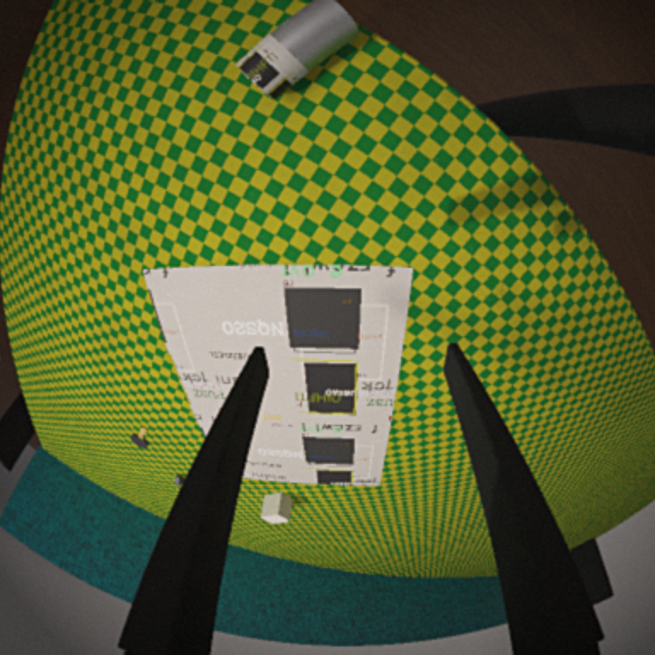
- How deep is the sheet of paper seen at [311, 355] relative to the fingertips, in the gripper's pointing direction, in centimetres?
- 10.5 centimetres
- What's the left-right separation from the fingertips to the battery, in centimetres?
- left 2.8 centimetres
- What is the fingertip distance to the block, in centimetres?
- 35.9 centimetres
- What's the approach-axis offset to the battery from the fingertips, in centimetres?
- 7.2 centimetres
